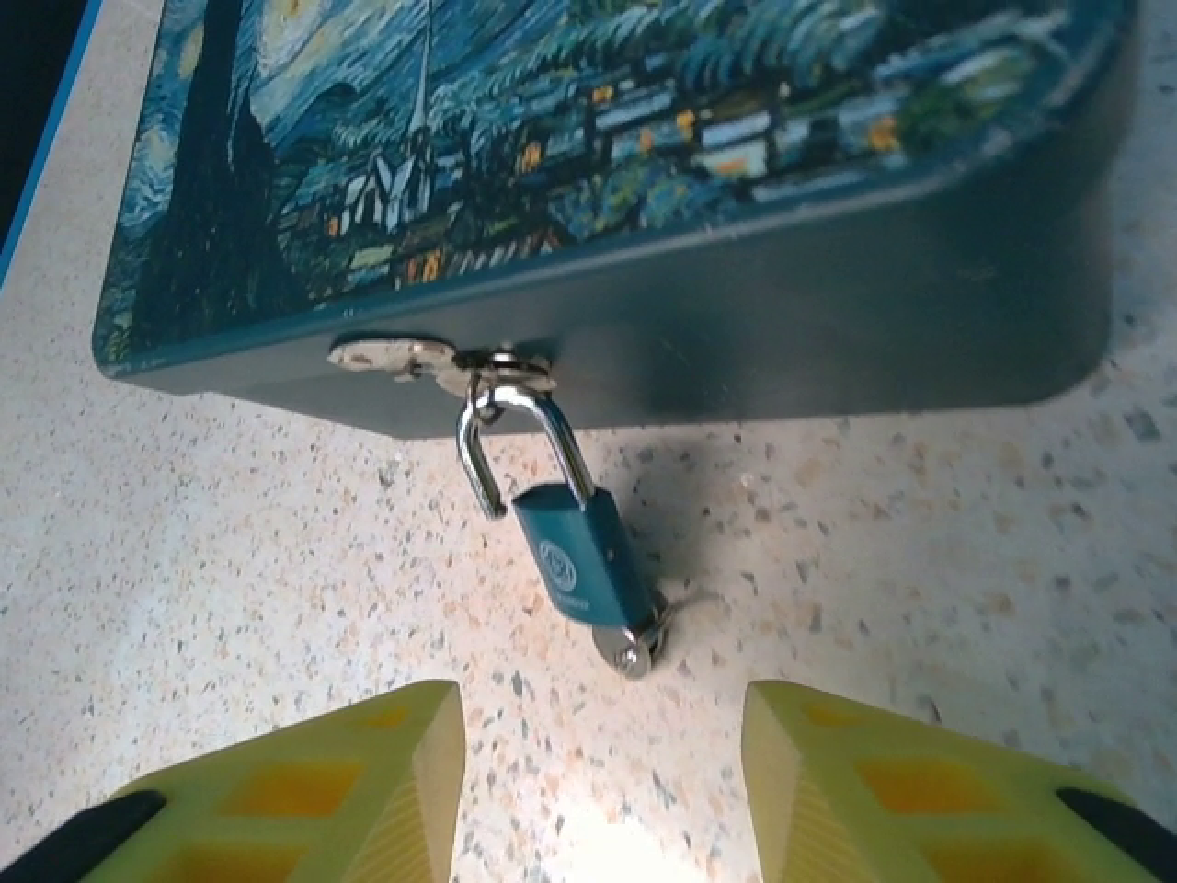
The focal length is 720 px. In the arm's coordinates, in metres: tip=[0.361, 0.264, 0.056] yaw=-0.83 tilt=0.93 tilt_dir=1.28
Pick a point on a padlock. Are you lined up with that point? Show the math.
Padlock: pixel (580, 561)
Going straight down, the gripper lands at: (744, 701)
Gap right in the image ≈ -0.020 m
Gap up in the image ≈ 0.025 m
Image right, in the arm's axes = (cos(yaw), sin(yaw)) = (cos(-0.83), sin(-0.83)) = (0.675, -0.738)
Image up, in the arm's axes = (-sin(yaw), cos(yaw)) = (0.738, 0.675)
Move = gap right · image right + gap up · image up = -0.020 · (0.675, -0.738) + 0.025 · (0.738, 0.675) = (0.005, 0.032) m
Target = tip + move = (0.361, 0.264) + (0.005, 0.032) = (0.366, 0.296) m
Length of the move = √(0.005² + 0.032²) = 0.032 m
Lined up (within 0.02 m)? 0.032 ≥ 0.02, so no
